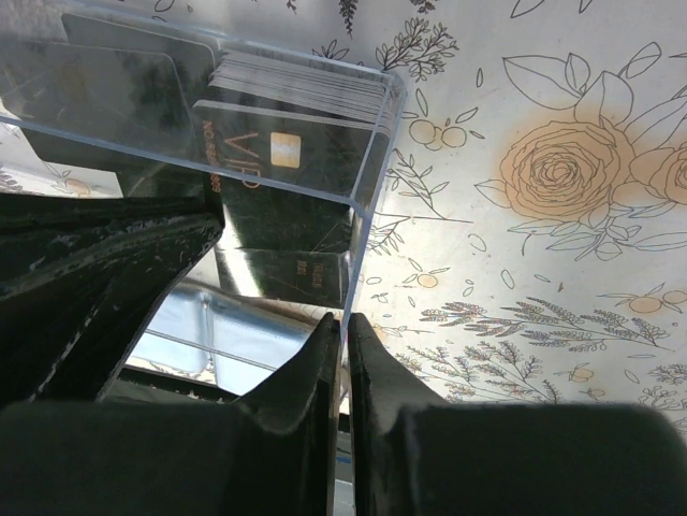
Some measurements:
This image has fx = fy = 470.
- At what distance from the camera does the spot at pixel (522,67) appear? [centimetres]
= 13.3
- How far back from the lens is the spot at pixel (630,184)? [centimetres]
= 15.1
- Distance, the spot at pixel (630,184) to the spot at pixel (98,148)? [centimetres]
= 20.5
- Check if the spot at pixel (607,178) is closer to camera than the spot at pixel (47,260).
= No.
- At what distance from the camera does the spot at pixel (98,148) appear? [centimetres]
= 19.8
